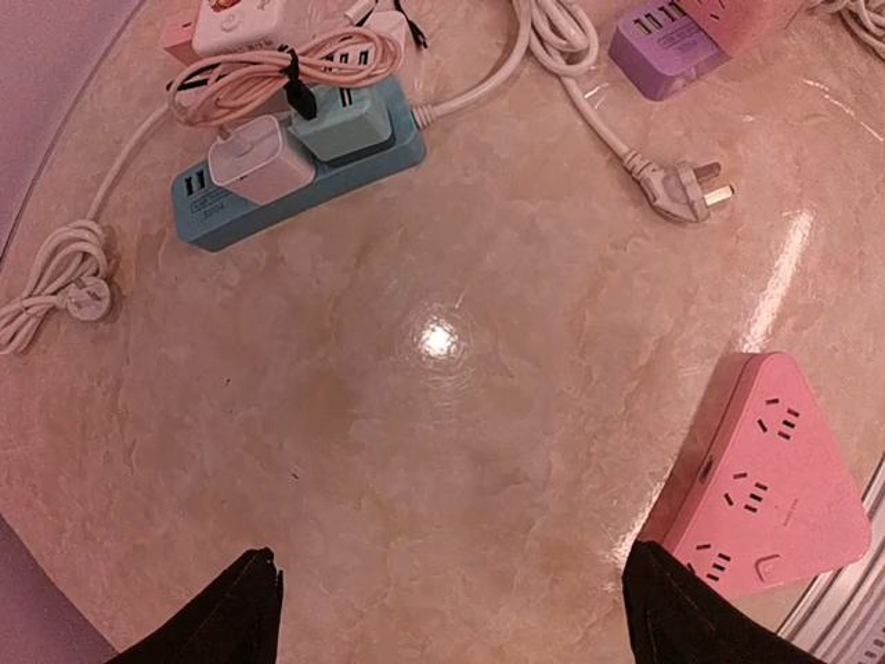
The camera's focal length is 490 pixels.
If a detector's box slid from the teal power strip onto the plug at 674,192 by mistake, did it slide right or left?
right
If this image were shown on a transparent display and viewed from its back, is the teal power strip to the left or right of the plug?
right
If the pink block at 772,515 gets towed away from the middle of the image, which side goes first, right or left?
right
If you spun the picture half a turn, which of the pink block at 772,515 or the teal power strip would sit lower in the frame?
the teal power strip
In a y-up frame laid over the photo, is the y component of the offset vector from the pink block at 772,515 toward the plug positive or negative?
positive
